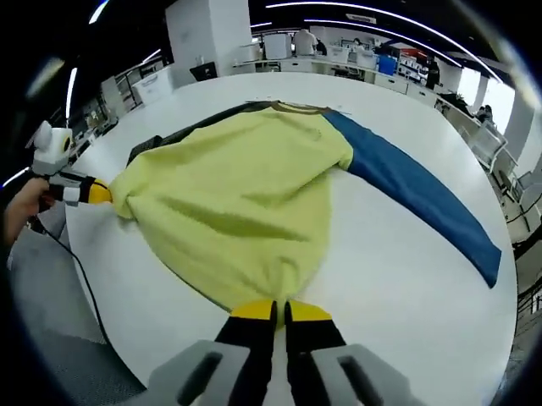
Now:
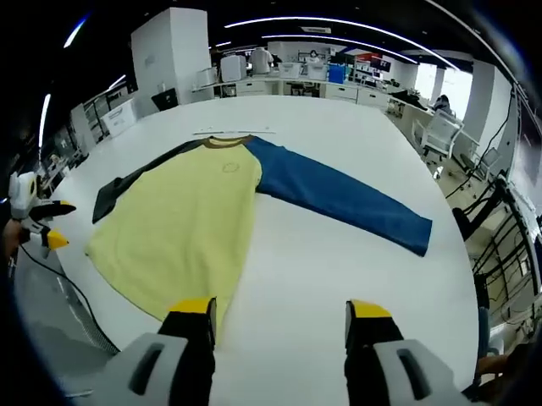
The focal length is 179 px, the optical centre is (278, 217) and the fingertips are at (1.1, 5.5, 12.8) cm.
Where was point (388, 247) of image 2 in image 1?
[463, 265]
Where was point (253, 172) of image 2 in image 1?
[339, 146]
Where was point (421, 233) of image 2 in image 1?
[491, 259]
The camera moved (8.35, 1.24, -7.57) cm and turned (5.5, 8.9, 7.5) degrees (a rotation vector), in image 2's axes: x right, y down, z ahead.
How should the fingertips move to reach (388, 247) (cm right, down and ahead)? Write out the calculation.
Same point in image 1: (463, 265)
Lens distortion: too large to triangulate
Depth by eye ≈ 21.5 cm
Right of the camera ≈ 15.5 cm
Down from the camera ≈ 4.2 cm
Offset = (right, down, depth) - fingertips = (15.5, 4.2, 21.5) - (1.1, 5.5, 12.8) = (14.4, -1.3, 8.7) cm
Between the fingers? no
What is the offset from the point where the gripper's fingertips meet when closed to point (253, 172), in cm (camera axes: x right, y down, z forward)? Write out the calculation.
Same point in image 1: (339, 146)
Lens distortion: too large to triangulate
Depth by eye ≈ 31.5 cm
Right of the camera ≈ -4.4 cm
Down from the camera ≈ -8.1 cm
Offset = (right, down, depth) - fingertips = (-4.4, -8.1, 31.5) - (1.1, 5.5, 12.8) = (-5.5, -13.6, 18.7) cm
Between the fingers? no
